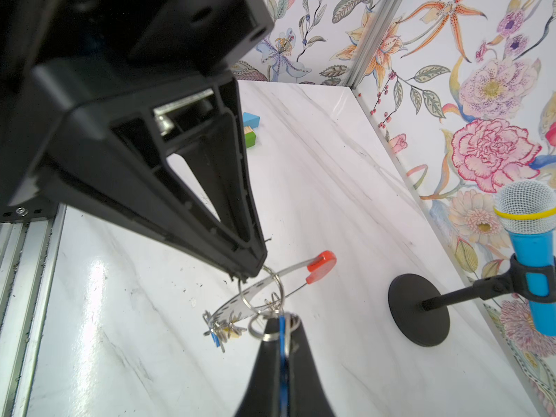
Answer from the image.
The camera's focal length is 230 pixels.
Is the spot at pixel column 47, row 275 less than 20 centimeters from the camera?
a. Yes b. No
b
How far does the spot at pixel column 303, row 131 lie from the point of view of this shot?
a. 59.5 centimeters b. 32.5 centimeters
a
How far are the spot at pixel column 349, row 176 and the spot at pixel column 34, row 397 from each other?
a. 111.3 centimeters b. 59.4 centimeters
b
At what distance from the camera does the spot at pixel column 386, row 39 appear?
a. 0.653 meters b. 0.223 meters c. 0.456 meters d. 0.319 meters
a
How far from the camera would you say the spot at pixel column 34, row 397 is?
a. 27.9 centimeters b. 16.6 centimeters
a
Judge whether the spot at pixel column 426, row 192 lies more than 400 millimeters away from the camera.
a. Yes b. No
a
